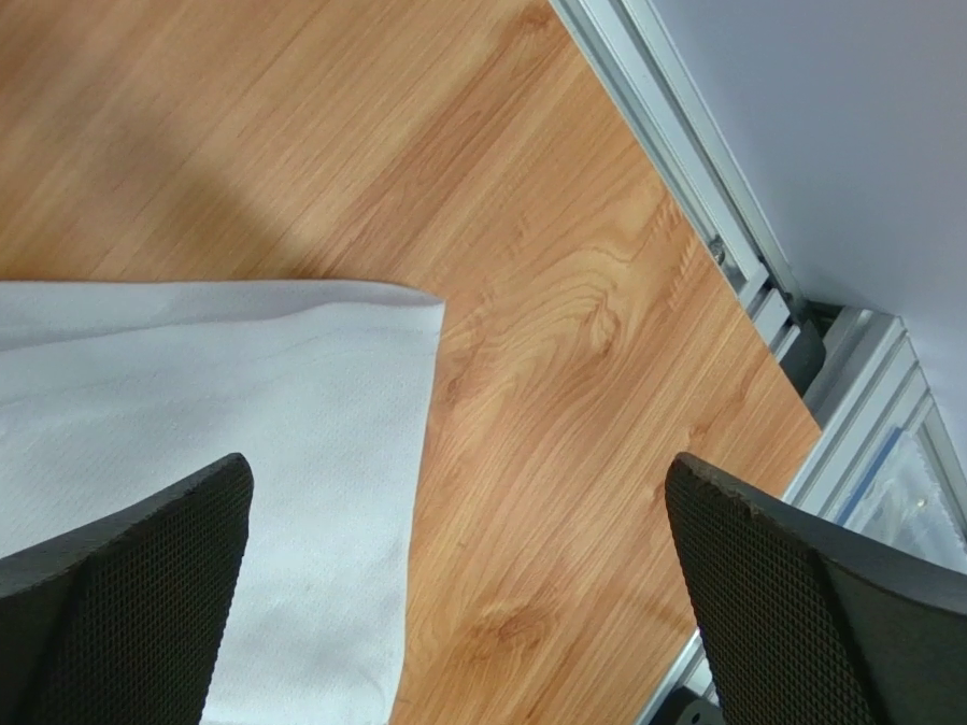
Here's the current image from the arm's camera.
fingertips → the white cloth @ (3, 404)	10 centimeters
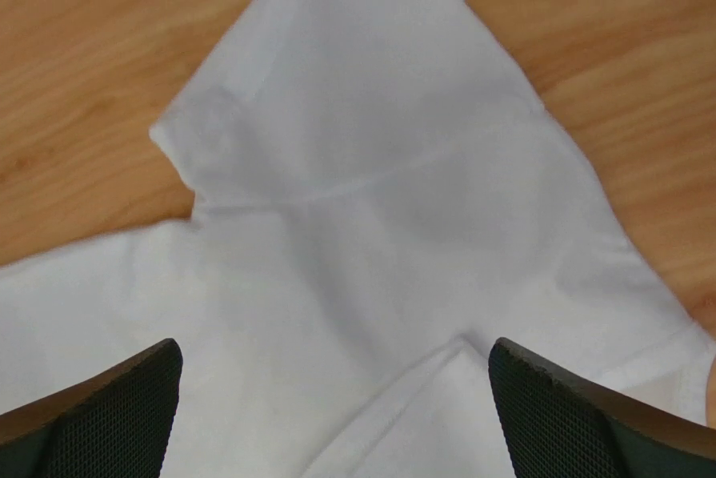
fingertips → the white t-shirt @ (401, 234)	13 centimeters
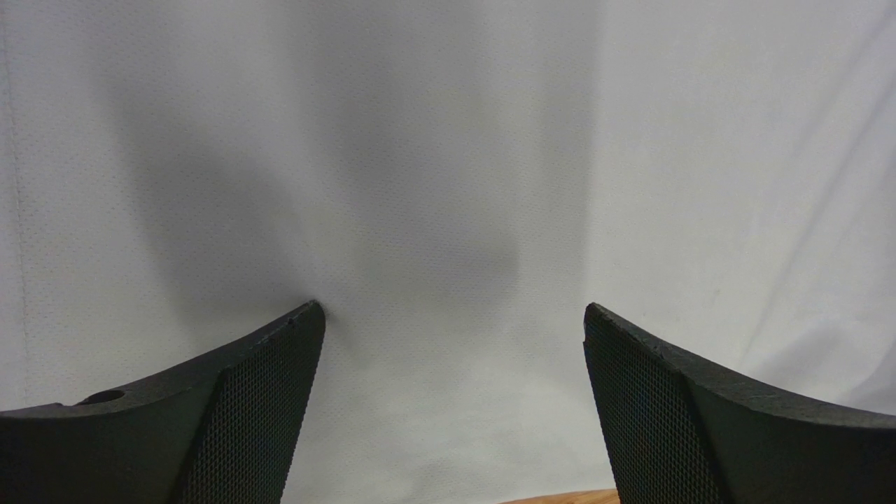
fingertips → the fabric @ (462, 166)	5 centimeters
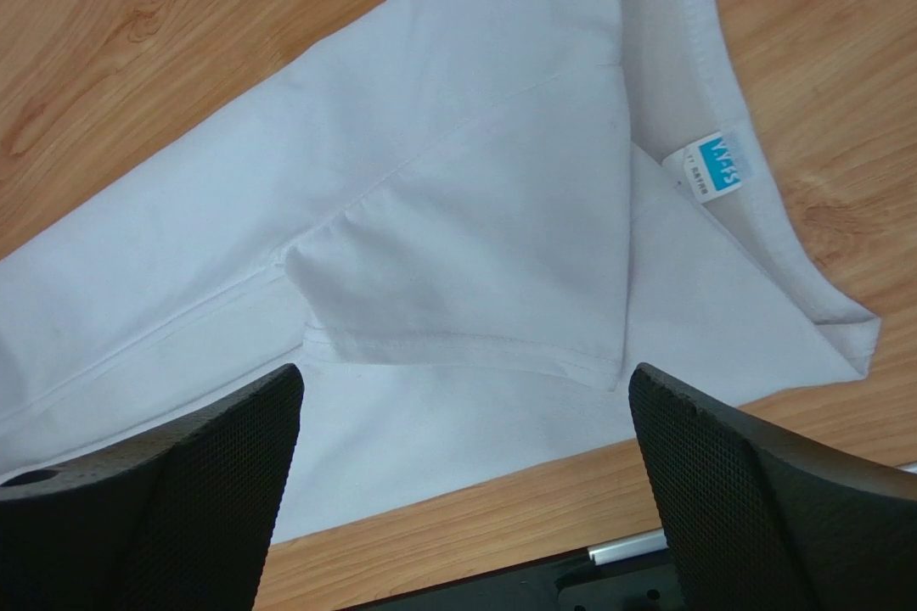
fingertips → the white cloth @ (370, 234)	15 centimeters
